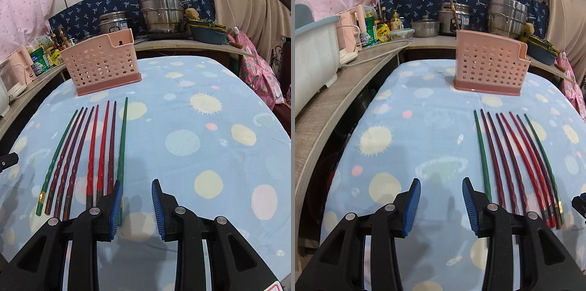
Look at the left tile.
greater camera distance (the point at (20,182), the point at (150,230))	the point at (20,182)
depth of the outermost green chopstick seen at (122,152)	18.9 cm
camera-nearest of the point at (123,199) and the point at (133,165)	the point at (123,199)
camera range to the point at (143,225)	12.7 cm
